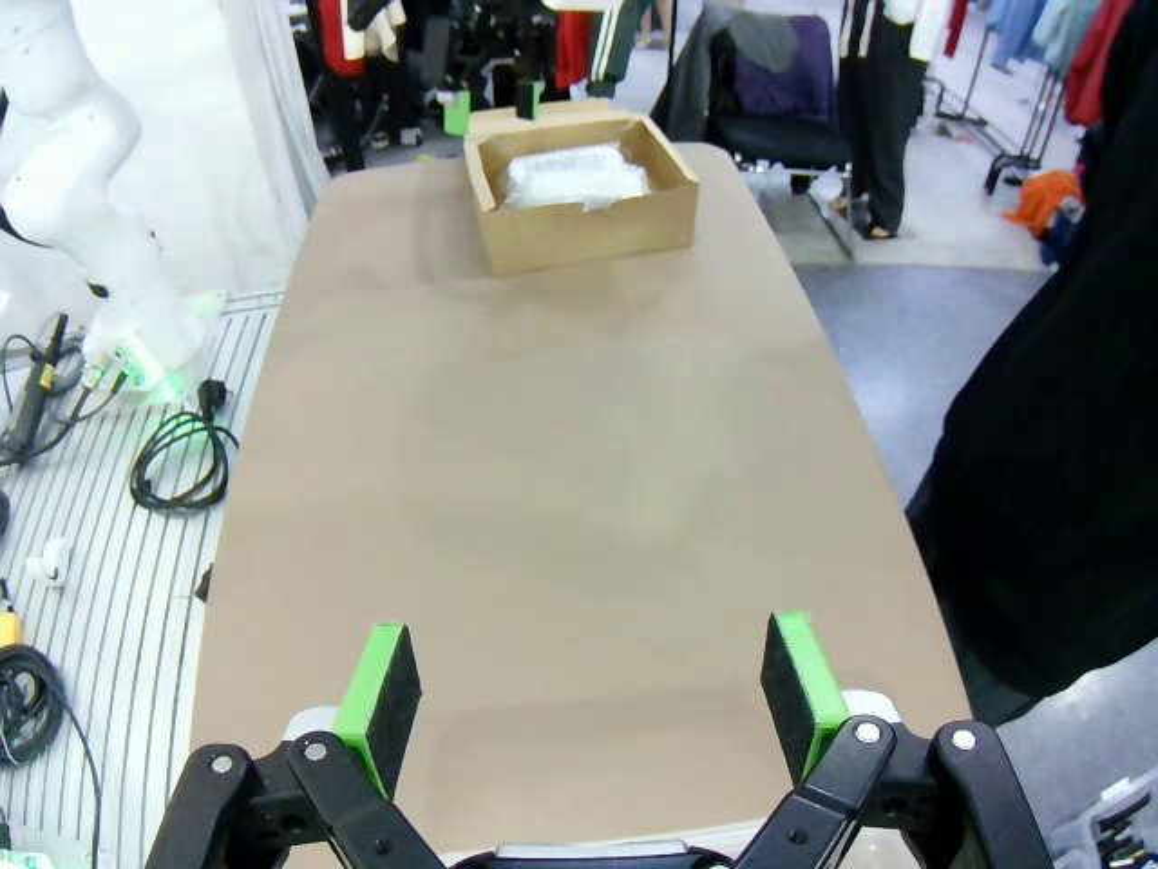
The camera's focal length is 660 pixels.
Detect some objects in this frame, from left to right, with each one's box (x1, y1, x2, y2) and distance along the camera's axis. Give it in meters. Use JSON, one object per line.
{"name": "black pants", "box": [367, 42, 420, 141], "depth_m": 2.466}
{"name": "brown cardboard box", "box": [465, 112, 698, 275], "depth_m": 0.696}
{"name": "clear plastic package", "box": [501, 143, 651, 210], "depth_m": 0.754}
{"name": "gray jacket", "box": [651, 4, 798, 141], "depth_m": 1.914}
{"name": "black chair", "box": [706, 31, 854, 259], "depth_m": 1.927}
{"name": "purple cloth", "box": [735, 16, 838, 127], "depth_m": 2.029}
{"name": "black pants", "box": [838, 0, 926, 234], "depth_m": 1.870}
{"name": "metal clothing rack", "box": [926, 27, 1064, 196], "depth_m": 2.525}
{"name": "orange cloth", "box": [1002, 170, 1082, 237], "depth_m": 2.280}

